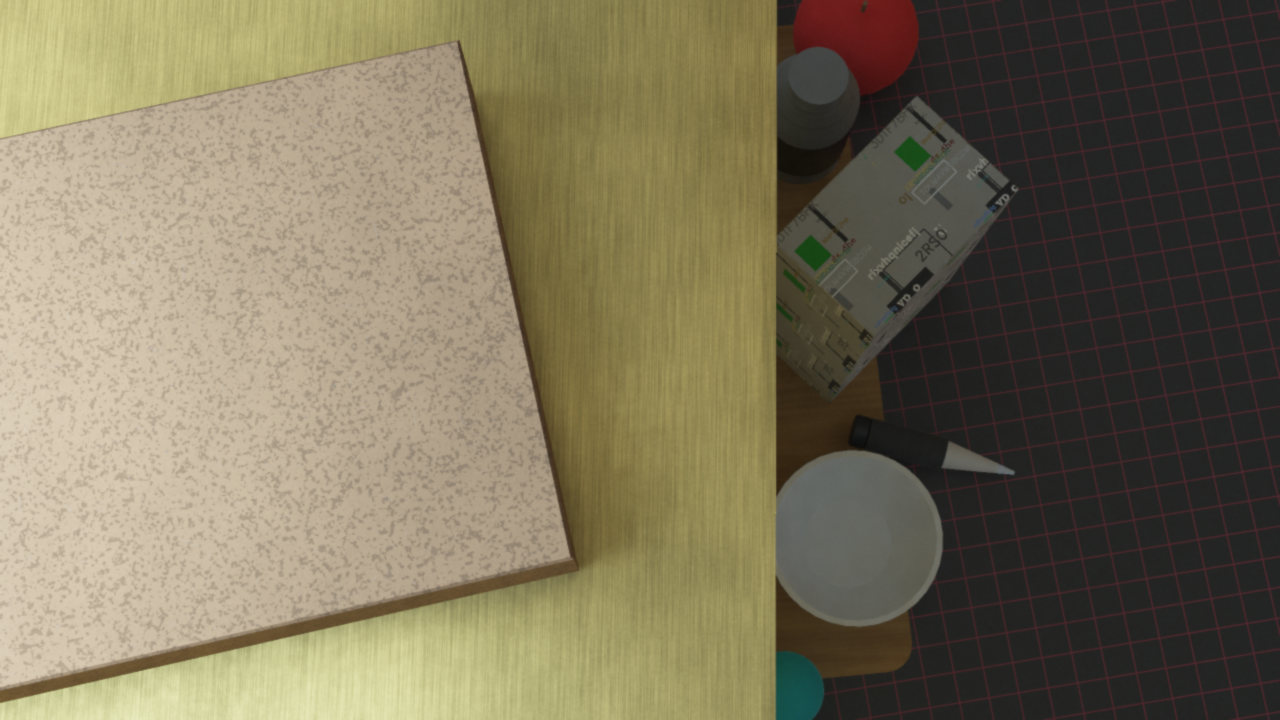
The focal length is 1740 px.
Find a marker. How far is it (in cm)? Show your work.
Pixel: (917, 447)
Edge pixels: (851, 429), (1013, 472)
Span in pixels = √((1013 − 851)² + (472 − 429)²) = 168 px
True span ≈ 8.9 cm
Depth = focal length × true span ÷ span in pixels = 1740 × 8.9 ÷ 168 = 92.2 cm
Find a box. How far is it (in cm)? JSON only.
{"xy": [880, 245], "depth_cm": 76.8}
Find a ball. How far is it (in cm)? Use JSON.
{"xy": [796, 687], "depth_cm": 87.1}
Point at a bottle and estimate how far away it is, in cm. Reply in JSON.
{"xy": [813, 114], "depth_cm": 87.5}
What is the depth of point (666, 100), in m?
0.52
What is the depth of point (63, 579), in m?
0.44
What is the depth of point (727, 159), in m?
0.51
